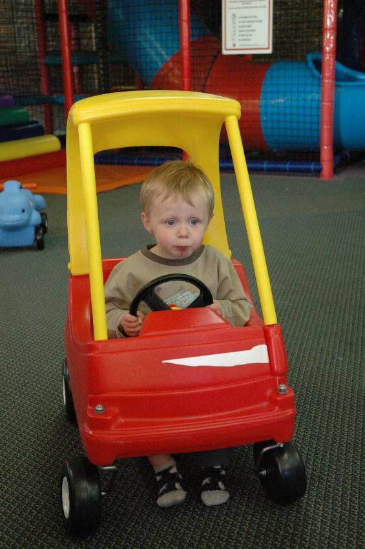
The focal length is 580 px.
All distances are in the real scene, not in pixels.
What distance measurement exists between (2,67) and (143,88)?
1.91 metres

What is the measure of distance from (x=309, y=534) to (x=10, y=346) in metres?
0.90

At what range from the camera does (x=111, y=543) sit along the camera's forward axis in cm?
85

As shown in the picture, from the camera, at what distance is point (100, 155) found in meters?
4.24

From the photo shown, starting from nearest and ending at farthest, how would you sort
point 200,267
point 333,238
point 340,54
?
point 200,267 < point 333,238 < point 340,54

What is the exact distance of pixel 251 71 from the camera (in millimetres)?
3754

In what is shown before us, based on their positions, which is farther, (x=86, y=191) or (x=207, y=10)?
(x=207, y=10)

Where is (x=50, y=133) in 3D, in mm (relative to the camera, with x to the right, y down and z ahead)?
(-1035, -1100, 4520)

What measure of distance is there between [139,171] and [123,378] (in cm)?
303

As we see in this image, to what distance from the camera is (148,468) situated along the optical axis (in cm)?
102

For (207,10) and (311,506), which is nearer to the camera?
(311,506)

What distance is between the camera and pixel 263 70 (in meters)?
3.72

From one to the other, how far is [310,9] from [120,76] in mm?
1866

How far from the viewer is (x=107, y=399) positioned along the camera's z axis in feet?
2.71

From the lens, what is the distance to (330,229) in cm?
243

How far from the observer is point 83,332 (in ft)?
3.17

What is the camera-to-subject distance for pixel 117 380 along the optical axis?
0.83 meters

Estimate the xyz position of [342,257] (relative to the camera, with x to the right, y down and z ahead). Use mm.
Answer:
(573, -60, 2068)

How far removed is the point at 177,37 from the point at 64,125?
1884 millimetres

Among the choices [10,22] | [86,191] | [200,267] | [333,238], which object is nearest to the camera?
[86,191]

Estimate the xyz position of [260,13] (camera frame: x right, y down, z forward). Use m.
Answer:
(0.47, -1.56, 3.46)

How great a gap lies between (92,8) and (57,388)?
406 centimetres
